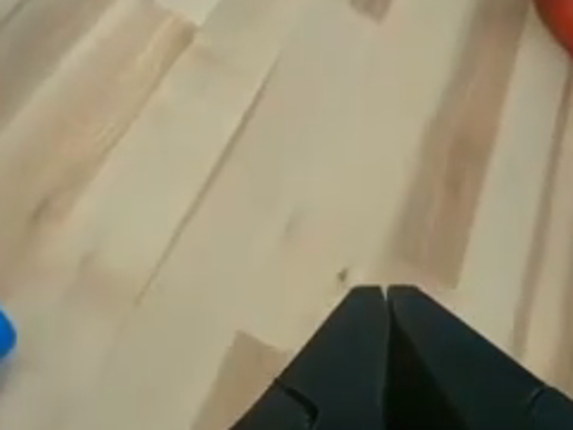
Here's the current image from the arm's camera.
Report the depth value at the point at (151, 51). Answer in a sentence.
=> Its depth is about 395 mm.
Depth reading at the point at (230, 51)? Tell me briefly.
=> About 413 mm from the camera.
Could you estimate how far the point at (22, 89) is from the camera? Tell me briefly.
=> About 358 mm.
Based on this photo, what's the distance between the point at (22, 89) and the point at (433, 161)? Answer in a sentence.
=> It's about 214 mm.
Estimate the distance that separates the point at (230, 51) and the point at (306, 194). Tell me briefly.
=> Looks like 93 mm.
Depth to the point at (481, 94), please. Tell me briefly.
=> 465 mm, roughly.
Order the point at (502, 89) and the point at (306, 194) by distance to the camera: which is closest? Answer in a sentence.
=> It's the point at (306, 194).
